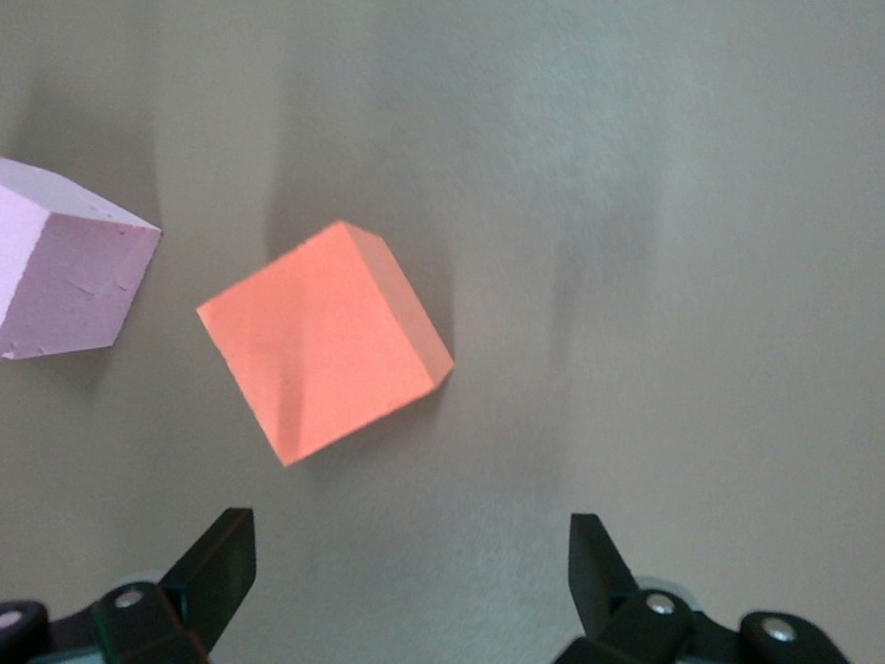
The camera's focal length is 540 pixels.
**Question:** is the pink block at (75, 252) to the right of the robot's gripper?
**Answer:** No.

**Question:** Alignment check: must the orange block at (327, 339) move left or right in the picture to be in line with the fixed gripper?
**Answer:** Right.

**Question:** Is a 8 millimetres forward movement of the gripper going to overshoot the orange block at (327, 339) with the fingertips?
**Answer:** No.

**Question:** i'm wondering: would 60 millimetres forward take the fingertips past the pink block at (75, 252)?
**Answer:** Yes.

